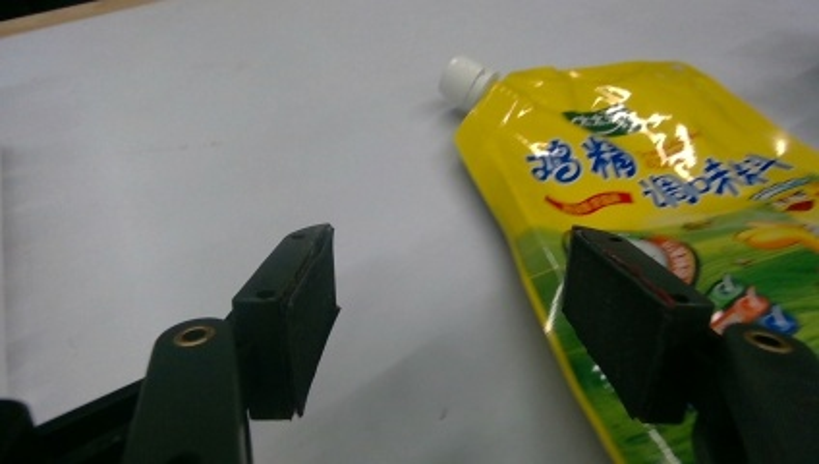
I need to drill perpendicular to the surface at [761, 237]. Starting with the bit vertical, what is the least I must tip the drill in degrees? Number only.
20
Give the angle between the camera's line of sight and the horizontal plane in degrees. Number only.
50
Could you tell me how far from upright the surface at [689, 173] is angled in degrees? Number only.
72
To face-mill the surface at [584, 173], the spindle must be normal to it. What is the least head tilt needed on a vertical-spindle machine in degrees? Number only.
13
